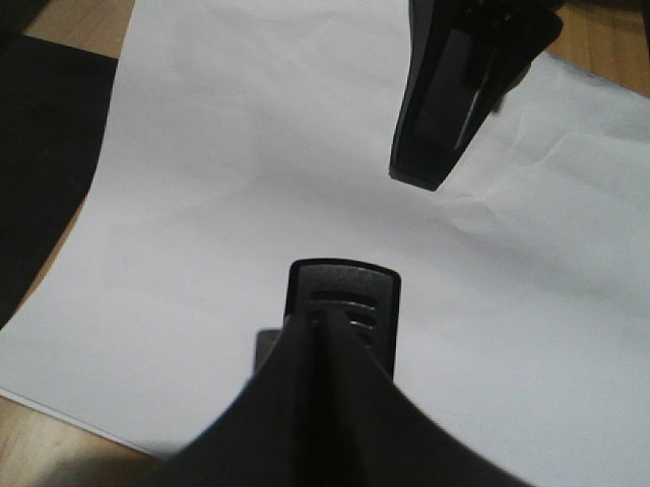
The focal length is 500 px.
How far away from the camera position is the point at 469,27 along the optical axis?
198 mm

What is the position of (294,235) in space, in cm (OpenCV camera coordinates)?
(-0.9, 0.6, 23.6)

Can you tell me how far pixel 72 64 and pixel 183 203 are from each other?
103 millimetres

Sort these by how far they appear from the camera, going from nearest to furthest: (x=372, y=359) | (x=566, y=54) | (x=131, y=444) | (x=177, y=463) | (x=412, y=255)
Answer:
(x=177, y=463) < (x=372, y=359) < (x=131, y=444) < (x=412, y=255) < (x=566, y=54)

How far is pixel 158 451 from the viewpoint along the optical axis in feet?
0.612

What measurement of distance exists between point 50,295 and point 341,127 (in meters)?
0.162

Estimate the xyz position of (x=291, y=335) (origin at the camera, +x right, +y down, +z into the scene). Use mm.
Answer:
(-4, 23, 103)

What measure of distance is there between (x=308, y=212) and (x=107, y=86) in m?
0.125

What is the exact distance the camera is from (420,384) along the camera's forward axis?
8.08 inches

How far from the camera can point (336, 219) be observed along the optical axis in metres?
0.242

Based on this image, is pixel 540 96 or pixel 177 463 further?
pixel 540 96

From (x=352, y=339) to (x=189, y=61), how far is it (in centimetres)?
23.2

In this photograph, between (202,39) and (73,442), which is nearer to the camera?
(73,442)

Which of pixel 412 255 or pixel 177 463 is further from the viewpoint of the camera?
pixel 412 255

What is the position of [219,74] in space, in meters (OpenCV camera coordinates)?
(-0.052, -0.084, 0.284)

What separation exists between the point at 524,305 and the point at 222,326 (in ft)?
0.437

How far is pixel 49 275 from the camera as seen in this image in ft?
0.718

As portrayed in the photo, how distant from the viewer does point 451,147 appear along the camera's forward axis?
0.211 m

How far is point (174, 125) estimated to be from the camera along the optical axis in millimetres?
262

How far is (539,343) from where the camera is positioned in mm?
217

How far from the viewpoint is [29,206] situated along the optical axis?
0.227m

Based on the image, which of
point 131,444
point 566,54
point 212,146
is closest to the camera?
point 131,444
